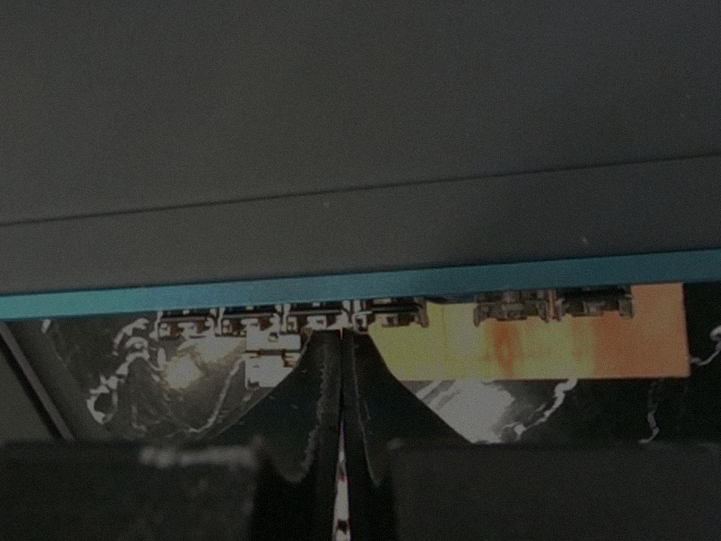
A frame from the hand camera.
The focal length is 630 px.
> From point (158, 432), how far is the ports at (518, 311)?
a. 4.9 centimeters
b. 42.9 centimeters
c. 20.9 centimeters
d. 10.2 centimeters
b.
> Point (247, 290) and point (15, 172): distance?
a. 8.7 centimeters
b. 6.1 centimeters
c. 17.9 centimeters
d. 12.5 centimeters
b.
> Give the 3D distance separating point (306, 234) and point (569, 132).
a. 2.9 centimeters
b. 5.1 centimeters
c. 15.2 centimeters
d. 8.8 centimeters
b.
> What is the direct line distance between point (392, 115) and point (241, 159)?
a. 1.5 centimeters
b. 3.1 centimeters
b.
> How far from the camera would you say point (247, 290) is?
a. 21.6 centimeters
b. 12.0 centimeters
b.
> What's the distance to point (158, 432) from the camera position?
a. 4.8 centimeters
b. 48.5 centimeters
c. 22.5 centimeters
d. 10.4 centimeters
b.
